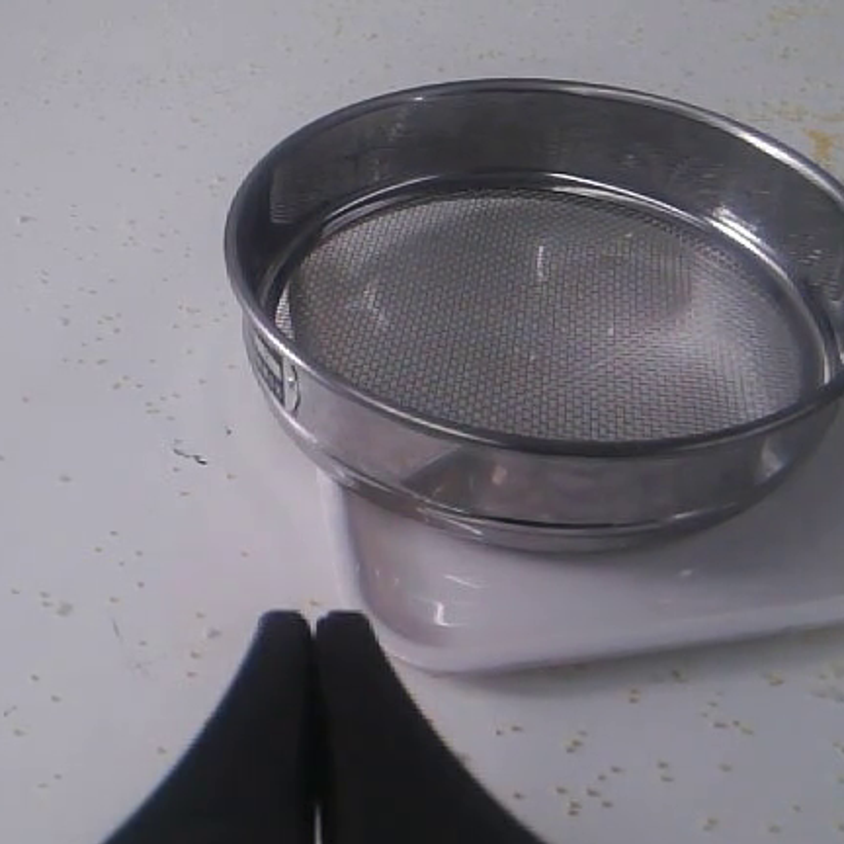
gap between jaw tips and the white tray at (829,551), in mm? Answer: Approx. 224 mm.
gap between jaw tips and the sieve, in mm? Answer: Approx. 259 mm.
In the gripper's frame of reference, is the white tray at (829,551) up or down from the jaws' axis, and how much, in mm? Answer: Down 62 mm.
